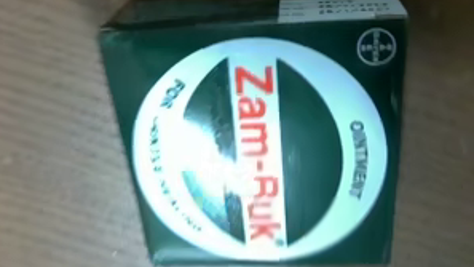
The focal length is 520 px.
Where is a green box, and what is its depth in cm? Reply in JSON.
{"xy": [256, 83], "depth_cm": 10.6}
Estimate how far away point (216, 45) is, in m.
0.10
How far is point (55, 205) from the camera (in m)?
0.16
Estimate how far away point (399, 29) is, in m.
0.10
